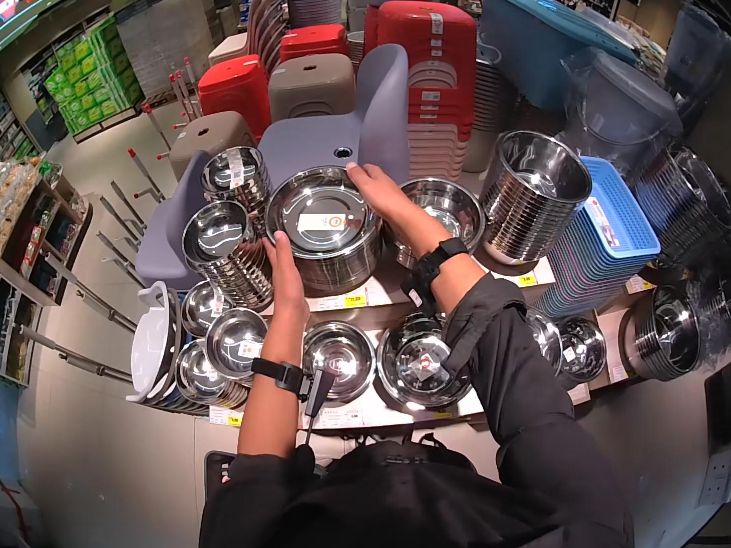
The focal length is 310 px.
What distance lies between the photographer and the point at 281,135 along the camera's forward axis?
73.0 centimetres

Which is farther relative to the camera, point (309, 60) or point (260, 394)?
point (309, 60)

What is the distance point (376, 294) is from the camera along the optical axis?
1.888ft

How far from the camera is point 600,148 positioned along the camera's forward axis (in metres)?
0.569

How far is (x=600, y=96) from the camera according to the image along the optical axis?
19.81 inches

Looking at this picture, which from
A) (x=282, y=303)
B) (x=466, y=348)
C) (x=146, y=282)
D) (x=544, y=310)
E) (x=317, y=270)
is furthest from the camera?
(x=146, y=282)

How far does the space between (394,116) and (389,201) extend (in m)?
0.202

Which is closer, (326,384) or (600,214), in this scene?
(326,384)

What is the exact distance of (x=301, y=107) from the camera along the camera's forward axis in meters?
0.826

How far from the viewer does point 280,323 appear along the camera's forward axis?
0.401m

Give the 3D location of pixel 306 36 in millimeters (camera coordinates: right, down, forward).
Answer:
(-246, -957, 947)

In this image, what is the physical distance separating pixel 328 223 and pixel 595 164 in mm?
645

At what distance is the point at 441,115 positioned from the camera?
2.803ft

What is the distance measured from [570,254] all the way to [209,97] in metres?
1.317

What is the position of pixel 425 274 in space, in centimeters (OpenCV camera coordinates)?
(7.5, 0.0, 37.9)

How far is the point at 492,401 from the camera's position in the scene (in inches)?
10.52

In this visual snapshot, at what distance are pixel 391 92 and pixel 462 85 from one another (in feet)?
1.485

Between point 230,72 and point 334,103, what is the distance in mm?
584

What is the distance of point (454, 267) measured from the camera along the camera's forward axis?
35.5 cm

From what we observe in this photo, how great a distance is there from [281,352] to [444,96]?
0.831 metres

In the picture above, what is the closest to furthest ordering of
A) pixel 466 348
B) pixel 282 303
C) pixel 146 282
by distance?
pixel 466 348
pixel 282 303
pixel 146 282

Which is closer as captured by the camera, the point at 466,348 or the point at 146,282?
the point at 466,348

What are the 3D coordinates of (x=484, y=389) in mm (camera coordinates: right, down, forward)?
(123, 121, 287)
